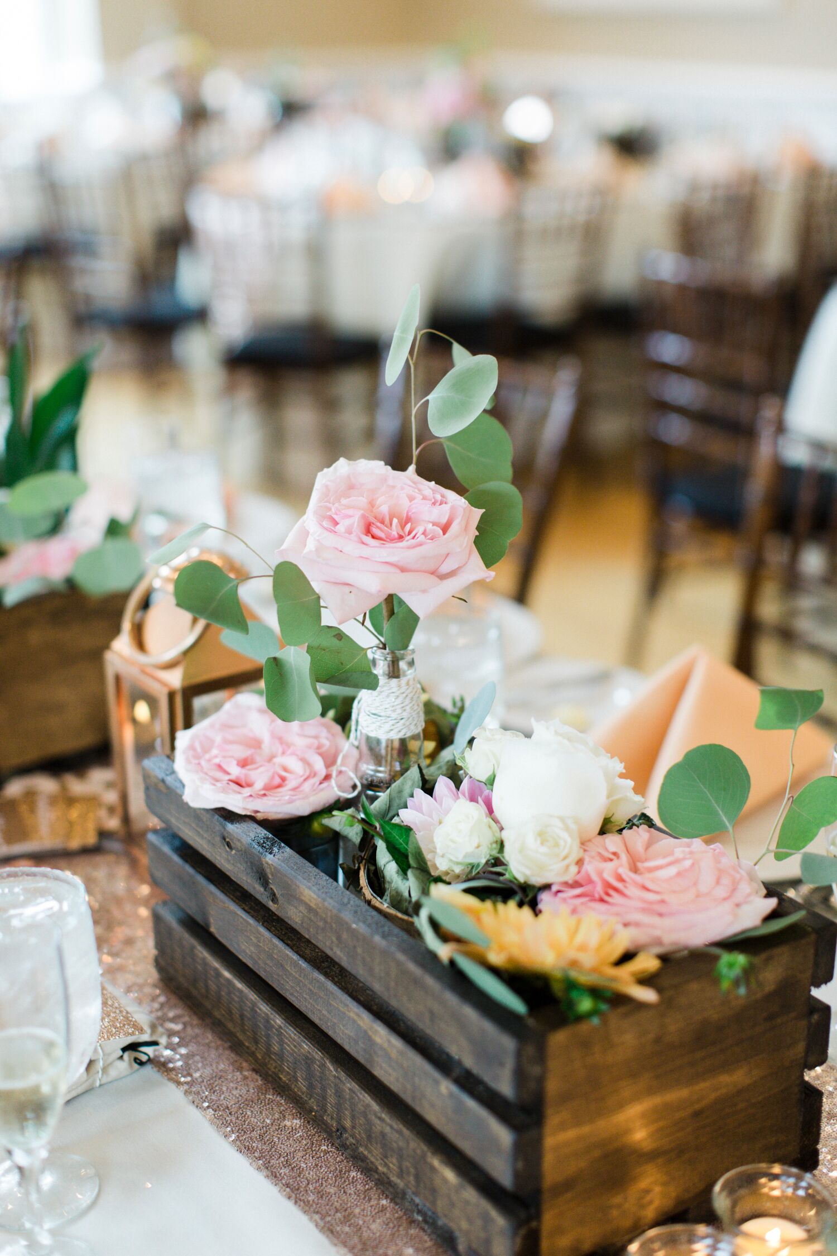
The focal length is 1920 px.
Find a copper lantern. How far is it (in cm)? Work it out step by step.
Location: (164, 680)
Edge pixels: (124, 835), (202, 551)
Apparent span = √((202 − 124)² + (835 − 551)²) = 295 px
Real span ≈ 17.4 cm
Depth = focal length × real span / apparent span = 1920 × 17.4 / 295 = 113.2 cm
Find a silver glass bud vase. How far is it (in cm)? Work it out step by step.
Location: (388, 720)
Edge pixels: (379, 795), (397, 650)
Apparent span = √((397 − 379)² + (795 − 650)²) = 146 px
Real span ≈ 7.4 cm
Depth = focal length × real span / apparent span = 1920 × 7.4 / 146 = 97.3 cm
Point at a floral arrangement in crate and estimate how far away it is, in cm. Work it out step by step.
Location: (373, 545)
Edge pixels: (264, 677), (493, 360)
Apparent span = √((493 − 264)² + (677 − 360)²) = 391 px
Real span ≈ 18.7 cm
Depth = focal length × real span / apparent span = 1920 × 18.7 / 391 = 91.8 cm
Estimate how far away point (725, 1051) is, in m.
0.866
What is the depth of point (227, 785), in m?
0.975
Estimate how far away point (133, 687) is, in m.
1.156
